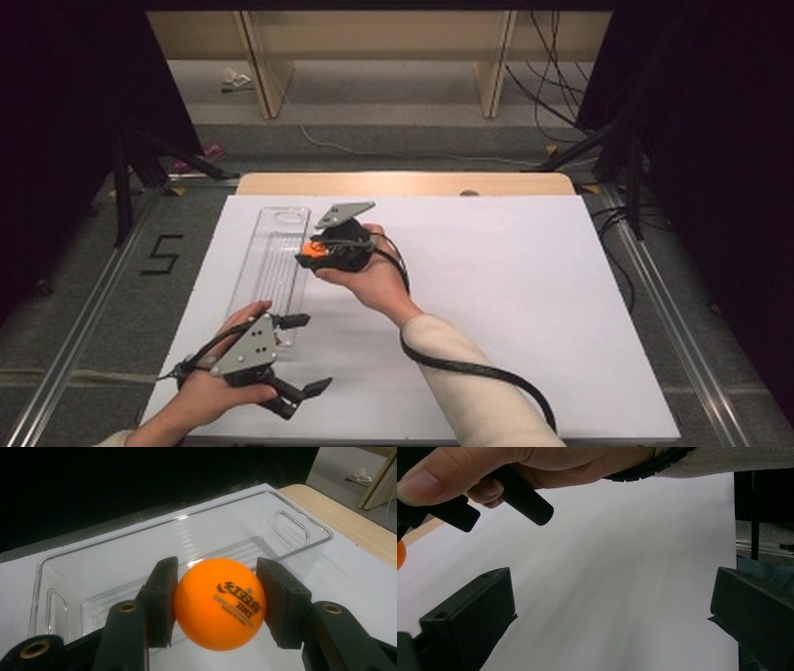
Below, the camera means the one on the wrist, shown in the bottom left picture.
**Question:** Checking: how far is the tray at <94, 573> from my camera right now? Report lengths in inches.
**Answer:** Estimated at 8.5 inches.

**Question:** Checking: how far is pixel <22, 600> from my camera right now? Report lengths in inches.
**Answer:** Estimated at 9.4 inches.

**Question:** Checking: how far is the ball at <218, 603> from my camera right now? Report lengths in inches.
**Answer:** Estimated at 2.6 inches.

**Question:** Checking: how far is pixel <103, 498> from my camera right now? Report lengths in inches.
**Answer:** Estimated at 41.8 inches.

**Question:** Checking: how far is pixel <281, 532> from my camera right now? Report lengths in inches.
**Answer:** Estimated at 10.0 inches.

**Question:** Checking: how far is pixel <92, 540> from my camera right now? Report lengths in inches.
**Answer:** Estimated at 11.6 inches.

